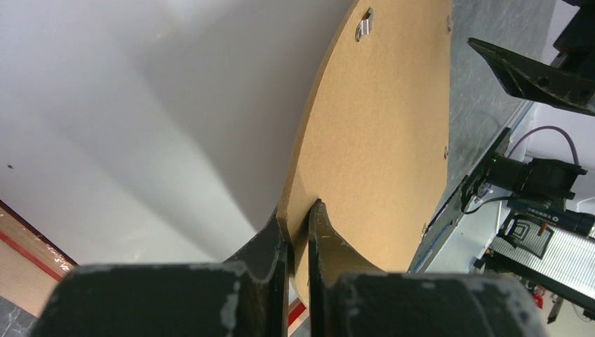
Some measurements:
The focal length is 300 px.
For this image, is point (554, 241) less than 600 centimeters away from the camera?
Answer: Yes
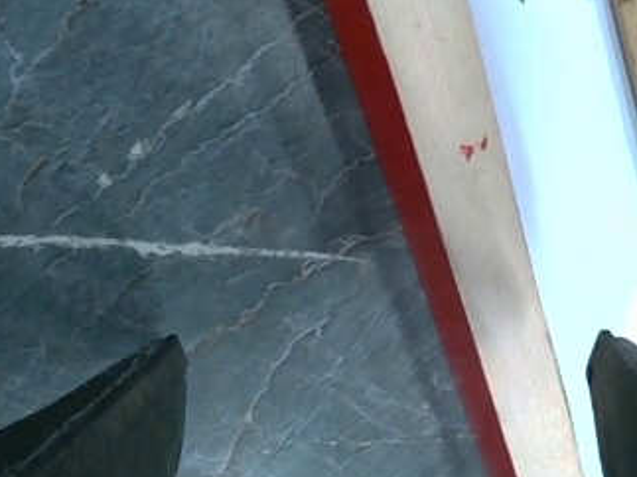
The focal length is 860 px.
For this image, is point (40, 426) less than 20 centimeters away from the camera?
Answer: Yes
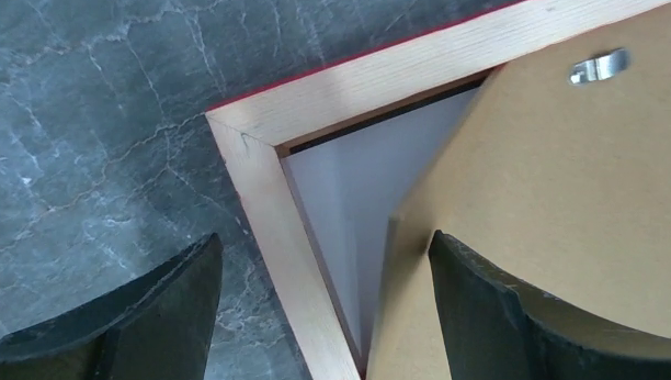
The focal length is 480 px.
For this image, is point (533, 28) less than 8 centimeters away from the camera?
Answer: No
